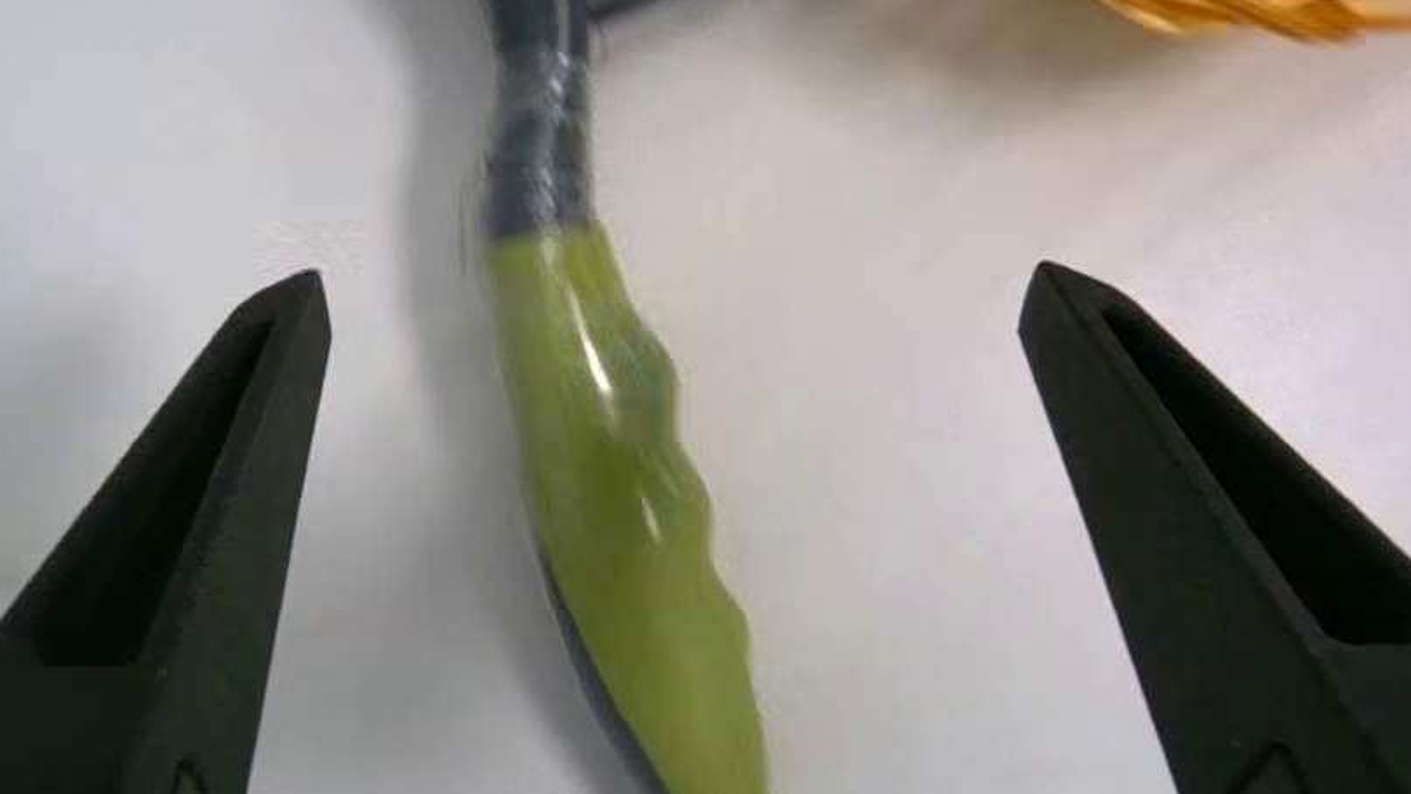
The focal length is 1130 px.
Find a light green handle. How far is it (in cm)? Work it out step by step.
Position in the image: (613, 486)
Edges: (559, 592), (709, 549)
Apparent span = √((709 - 559)² + (592 - 549)²) = 156 px
True span ≈ 2.5 cm
Distance from the camera = focal length · true span / apparent span = 1130 · 2.5 / 156 = 18.1 cm
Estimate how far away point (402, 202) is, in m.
0.206
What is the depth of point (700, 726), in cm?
17.8
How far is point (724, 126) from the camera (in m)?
0.208
